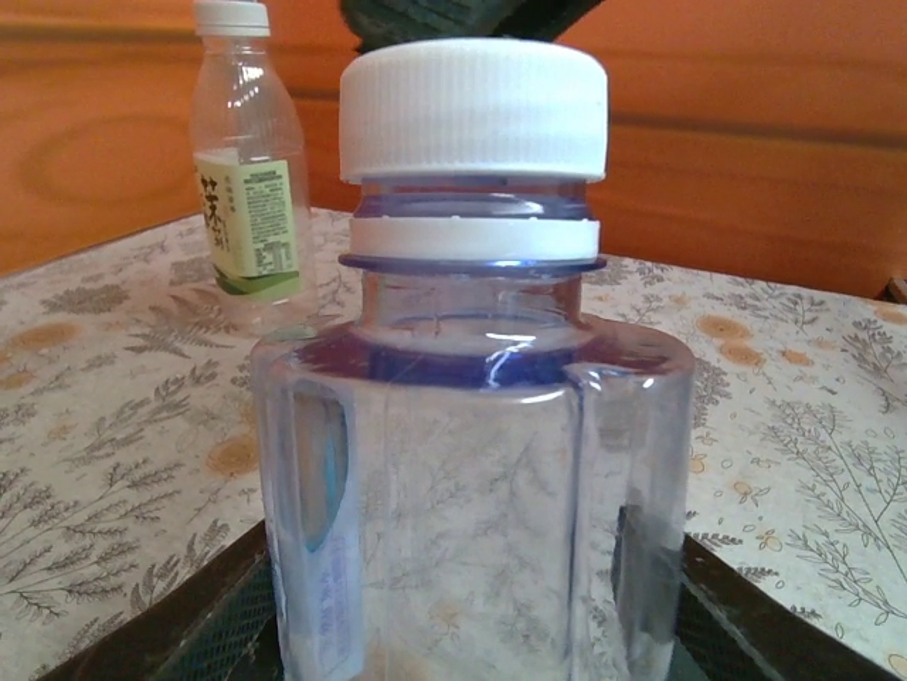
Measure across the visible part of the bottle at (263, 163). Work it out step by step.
Real size: about 6.6 cm
Edges: (195, 172), (304, 159)
Apparent size = sqrt((304 - 195)^2 + (172 - 159)^2) = 110 px
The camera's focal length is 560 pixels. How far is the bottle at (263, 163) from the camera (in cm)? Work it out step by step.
Depth = focal length * real size / apparent size = 560 * 6.6 / 110 = 33.6 cm
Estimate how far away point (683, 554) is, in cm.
7.1
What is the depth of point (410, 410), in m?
0.062
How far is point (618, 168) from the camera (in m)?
0.559
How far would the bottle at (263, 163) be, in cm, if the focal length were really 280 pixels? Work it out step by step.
Depth = focal length * real size / apparent size = 280 * 6.6 / 110 = 16.8 cm
